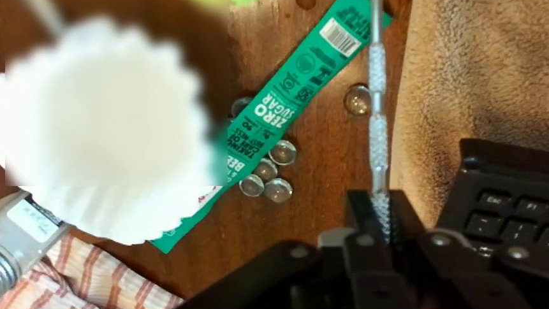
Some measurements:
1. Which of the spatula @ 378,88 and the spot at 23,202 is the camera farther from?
Farther: the spot at 23,202
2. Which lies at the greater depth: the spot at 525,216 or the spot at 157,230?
the spot at 157,230
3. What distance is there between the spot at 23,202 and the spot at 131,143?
Roughly 3.2 inches.
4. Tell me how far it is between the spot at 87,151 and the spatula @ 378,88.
10.0 inches or so.
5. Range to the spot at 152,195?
It's 13.0 inches away.
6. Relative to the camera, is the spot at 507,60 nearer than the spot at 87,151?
Yes
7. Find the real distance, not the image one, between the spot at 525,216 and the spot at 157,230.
8.7 inches
